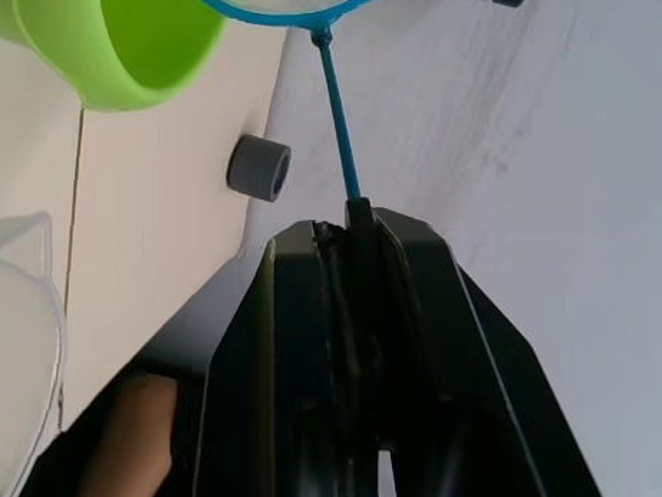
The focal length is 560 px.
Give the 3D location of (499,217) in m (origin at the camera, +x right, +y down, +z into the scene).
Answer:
(0.190, -0.035, 0.656)

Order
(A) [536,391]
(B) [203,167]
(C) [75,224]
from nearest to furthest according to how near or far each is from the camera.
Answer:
1. (A) [536,391]
2. (C) [75,224]
3. (B) [203,167]

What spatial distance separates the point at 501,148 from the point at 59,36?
1.817ft

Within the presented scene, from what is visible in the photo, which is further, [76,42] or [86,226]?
[86,226]

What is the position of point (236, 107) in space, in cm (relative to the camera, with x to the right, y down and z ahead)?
(-8.9, -13.2, 52.1)

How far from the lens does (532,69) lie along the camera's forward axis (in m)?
0.598

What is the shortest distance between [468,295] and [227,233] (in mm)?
579

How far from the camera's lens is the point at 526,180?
2.092 feet

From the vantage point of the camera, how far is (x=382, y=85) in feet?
2.046

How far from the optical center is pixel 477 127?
2.057 ft

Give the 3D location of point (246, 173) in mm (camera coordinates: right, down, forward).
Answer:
(-87, -77, 569)

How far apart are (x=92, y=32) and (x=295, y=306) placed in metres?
0.119

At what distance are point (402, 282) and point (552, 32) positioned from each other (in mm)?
599

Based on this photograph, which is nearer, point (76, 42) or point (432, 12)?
point (76, 42)

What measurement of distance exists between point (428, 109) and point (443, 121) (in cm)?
2.0

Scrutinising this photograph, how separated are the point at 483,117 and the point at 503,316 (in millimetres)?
588

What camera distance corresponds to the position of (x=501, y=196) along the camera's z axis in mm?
648

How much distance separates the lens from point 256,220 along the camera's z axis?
687 millimetres

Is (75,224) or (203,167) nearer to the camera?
(75,224)

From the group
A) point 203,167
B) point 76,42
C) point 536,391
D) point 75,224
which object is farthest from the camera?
point 203,167

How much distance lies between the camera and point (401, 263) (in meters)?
0.072

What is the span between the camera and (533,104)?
0.609 meters

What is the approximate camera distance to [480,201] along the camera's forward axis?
655mm
